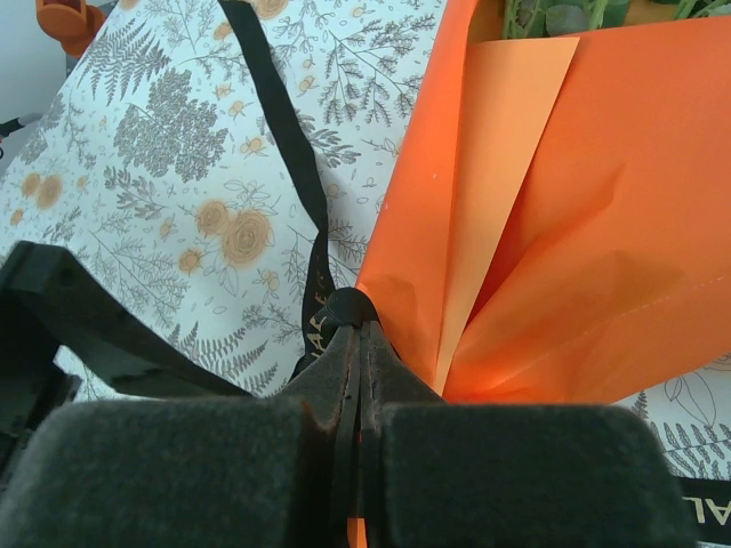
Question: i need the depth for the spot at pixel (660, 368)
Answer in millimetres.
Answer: 167 mm

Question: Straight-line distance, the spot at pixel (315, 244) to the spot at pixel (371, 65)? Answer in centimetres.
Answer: 14.0 cm

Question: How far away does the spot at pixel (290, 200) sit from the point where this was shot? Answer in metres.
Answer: 0.328 m

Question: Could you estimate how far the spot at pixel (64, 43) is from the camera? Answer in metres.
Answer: 0.547 m

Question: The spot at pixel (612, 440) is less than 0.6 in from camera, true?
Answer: no

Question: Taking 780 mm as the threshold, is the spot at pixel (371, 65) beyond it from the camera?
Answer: no

